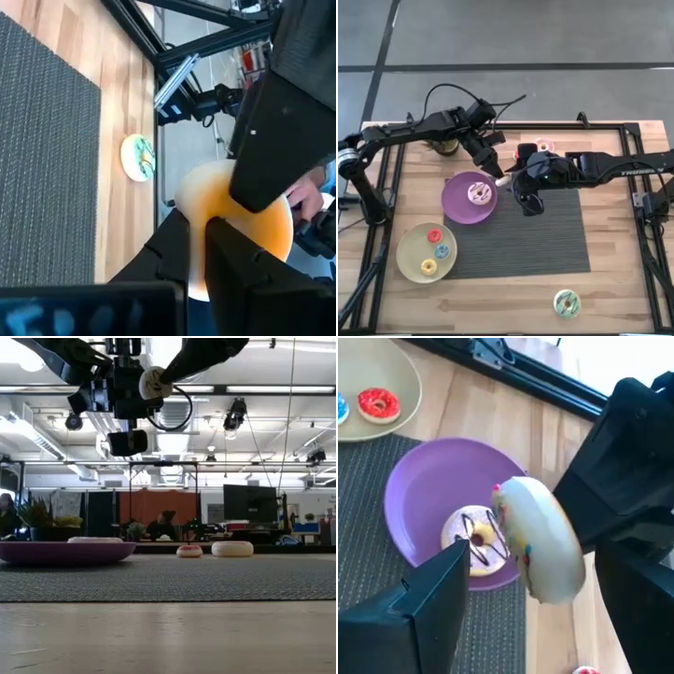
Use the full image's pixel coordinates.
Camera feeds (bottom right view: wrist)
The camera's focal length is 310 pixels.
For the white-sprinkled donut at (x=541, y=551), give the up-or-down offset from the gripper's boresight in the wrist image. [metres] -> up by 0.002 meters
